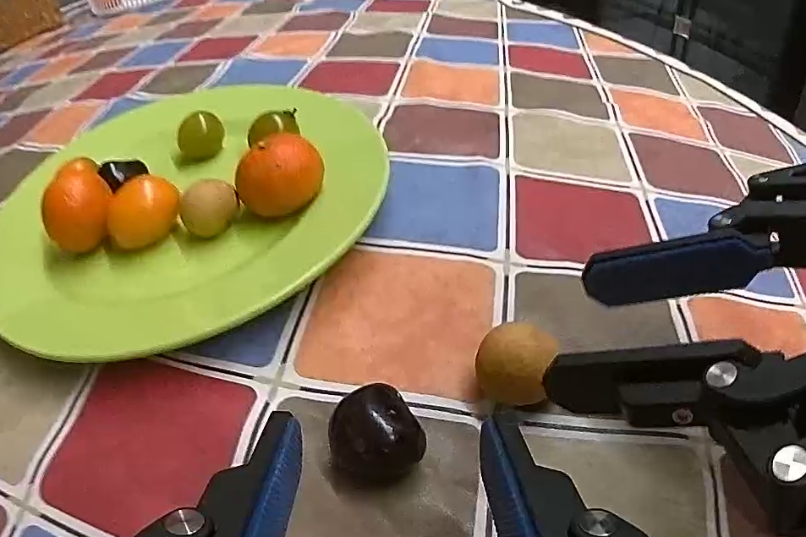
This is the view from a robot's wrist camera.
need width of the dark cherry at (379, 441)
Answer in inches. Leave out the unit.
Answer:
1.0
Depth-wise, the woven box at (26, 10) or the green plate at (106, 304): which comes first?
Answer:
green plate
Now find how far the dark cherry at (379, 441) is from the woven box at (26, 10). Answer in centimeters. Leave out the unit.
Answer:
92.3
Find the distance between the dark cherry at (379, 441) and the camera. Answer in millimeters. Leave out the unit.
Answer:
138
